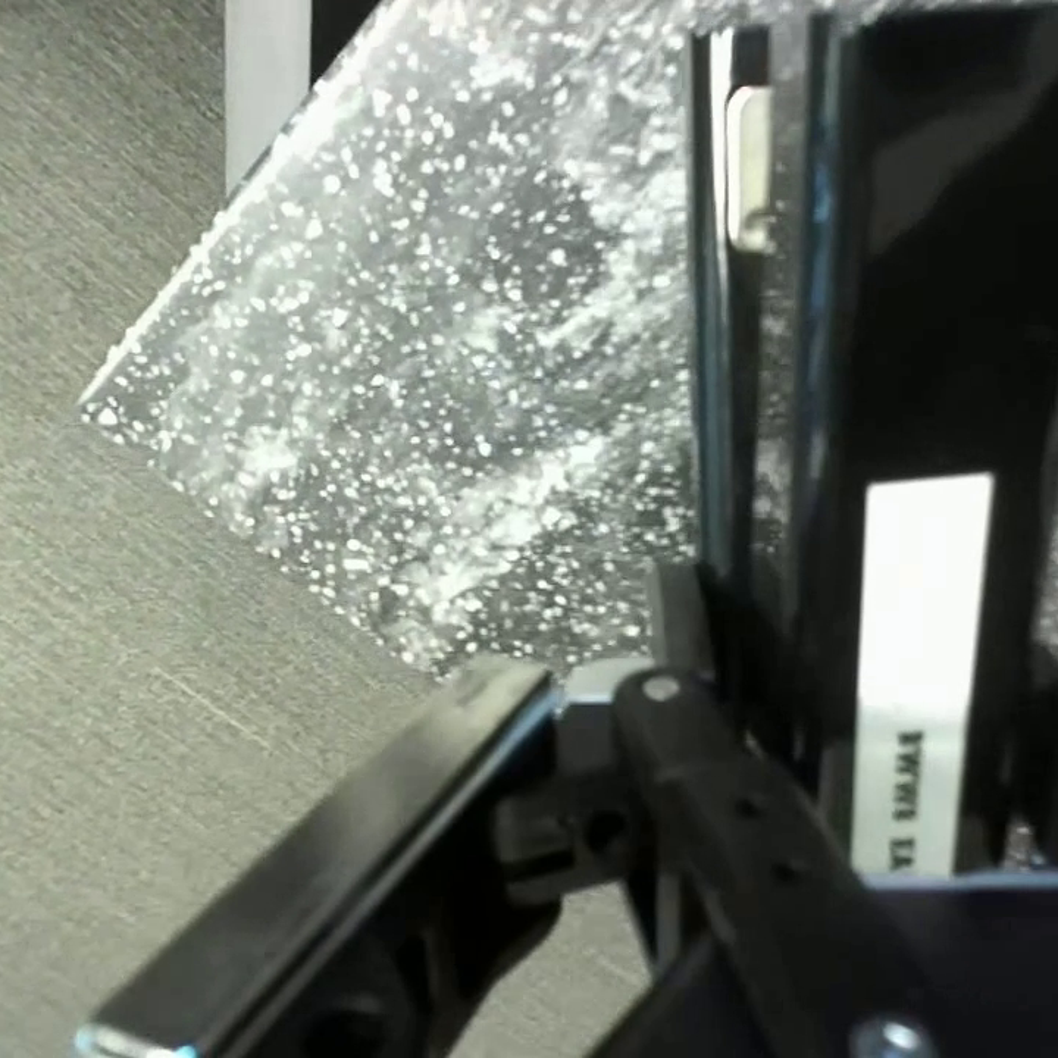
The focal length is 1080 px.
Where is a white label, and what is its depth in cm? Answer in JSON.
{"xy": [925, 523], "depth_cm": 10.9}
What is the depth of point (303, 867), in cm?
9.1
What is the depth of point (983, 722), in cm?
12.1
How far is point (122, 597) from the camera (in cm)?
115.2
